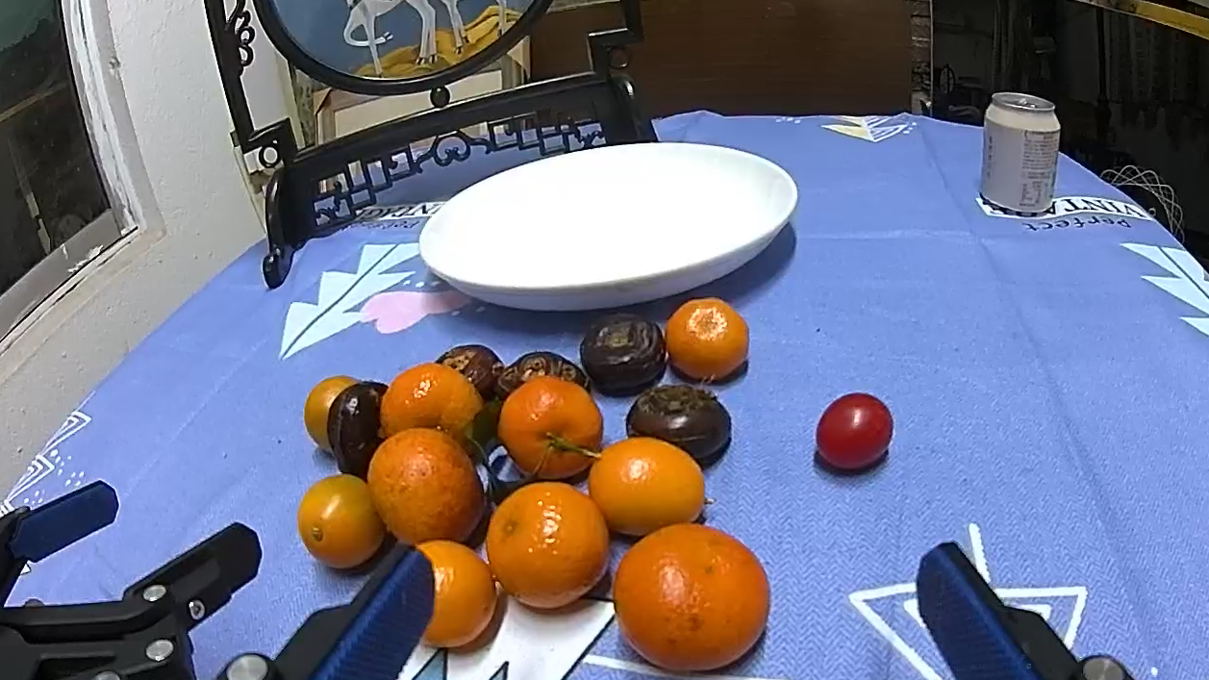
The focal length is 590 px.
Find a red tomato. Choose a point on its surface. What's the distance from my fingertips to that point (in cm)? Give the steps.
Where the fingertips would meet: at (678, 540), depth ≈ 12.9 cm
Red tomato: at (857, 424), depth ≈ 21.3 cm
Forward = object depth - fingertip depth = 21.3 - 12.9 = 8.4 cm
Right of the fingertips ≈ 6.7 cm
Down from the fingertips ≈ -1.9 cm
Straight-line distance = √(forward² + right² + down²) = √(8.4² + 6.7² + (-1.9)²) = 10.9 cm
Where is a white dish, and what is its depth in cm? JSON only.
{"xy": [617, 225], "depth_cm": 41.5}
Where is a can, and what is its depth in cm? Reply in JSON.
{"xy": [1022, 129], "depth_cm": 35.9}
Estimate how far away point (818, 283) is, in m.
0.337
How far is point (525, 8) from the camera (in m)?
0.453
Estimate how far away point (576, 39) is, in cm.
112.3
